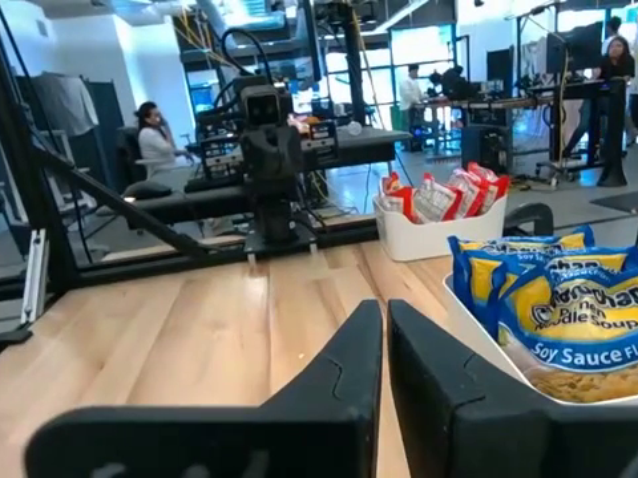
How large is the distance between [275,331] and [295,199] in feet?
1.012

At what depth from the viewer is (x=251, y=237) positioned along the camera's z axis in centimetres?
78.2

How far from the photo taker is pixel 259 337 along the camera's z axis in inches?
19.34

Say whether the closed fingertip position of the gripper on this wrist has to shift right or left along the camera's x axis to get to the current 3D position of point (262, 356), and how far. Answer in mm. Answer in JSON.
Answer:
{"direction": "left", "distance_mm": 76}

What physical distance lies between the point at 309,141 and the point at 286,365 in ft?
1.134

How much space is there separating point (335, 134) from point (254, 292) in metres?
0.261

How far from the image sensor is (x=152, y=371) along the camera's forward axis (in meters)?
0.453

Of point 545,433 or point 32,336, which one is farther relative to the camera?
point 32,336

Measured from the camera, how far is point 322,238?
75.2 centimetres

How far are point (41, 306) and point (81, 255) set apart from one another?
166 millimetres

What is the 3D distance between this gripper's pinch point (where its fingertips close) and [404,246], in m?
0.547

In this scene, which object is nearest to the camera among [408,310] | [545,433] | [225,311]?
[545,433]

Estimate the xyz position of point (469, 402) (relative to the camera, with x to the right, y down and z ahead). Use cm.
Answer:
(2.1, 2.2, 5.8)

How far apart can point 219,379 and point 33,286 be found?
385 millimetres

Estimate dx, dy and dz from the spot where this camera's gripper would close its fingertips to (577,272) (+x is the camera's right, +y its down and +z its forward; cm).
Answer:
(15.5, 0.4, 16.9)

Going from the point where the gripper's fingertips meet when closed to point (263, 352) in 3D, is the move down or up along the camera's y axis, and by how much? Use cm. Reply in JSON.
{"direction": "down", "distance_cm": 10.0}

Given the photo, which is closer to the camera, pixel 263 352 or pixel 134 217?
pixel 263 352

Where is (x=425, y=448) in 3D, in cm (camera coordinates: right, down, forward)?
(1.8, 3.6, 7.2)

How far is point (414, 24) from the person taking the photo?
407.7cm

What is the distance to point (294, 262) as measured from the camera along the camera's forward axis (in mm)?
717

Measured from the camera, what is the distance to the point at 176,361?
466 mm

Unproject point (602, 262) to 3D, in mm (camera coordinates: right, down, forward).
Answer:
(212, 17, 308)

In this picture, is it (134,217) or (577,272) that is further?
(134,217)

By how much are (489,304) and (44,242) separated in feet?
2.127

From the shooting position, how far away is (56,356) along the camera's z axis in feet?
1.688

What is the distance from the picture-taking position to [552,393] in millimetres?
258

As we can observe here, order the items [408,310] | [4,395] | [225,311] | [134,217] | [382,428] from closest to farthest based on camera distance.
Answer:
1. [408,310]
2. [382,428]
3. [4,395]
4. [225,311]
5. [134,217]
